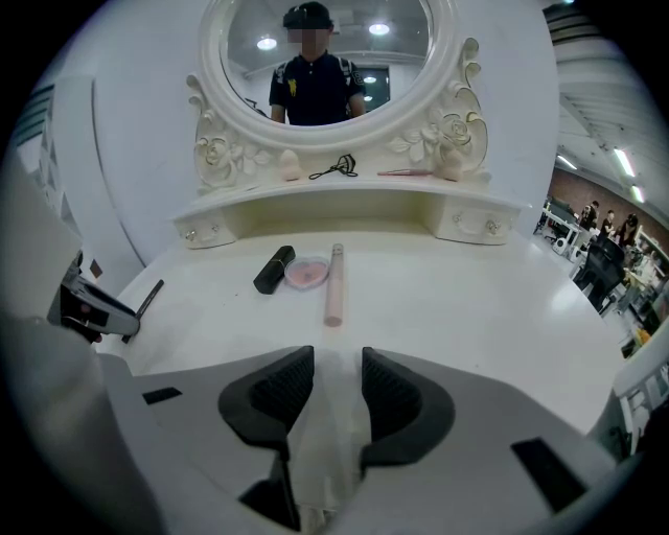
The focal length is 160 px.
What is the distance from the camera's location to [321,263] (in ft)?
0.649

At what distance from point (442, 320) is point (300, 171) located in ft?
1.040

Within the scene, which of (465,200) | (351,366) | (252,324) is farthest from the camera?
(465,200)

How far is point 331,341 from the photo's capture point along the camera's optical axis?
0.404ft

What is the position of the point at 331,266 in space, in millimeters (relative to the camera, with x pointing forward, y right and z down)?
(185, -5, -3)

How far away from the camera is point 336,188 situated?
20.7cm

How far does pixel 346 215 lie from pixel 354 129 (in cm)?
17.0

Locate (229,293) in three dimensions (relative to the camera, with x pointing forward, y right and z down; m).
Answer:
(0.174, -0.133, 0.030)

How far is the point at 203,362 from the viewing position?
10.6 centimetres

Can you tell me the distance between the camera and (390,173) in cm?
24.7

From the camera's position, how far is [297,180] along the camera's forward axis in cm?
25.9

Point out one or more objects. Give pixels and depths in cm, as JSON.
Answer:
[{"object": "black lipstick", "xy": [274, 268], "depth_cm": 17.3}, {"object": "sponge", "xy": [289, 165], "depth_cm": 25.4}, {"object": "round pink compact", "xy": [305, 272], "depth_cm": 18.5}, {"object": "eyelash curler", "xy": [336, 167], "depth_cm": 26.0}, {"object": "pink tube", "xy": [336, 282], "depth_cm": 16.2}]

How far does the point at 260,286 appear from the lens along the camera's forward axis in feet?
0.529

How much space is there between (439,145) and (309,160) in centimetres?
25.1

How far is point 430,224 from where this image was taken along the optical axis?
253mm

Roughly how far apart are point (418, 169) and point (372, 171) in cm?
9.1

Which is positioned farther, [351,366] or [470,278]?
[470,278]

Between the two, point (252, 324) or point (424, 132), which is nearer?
point (252, 324)
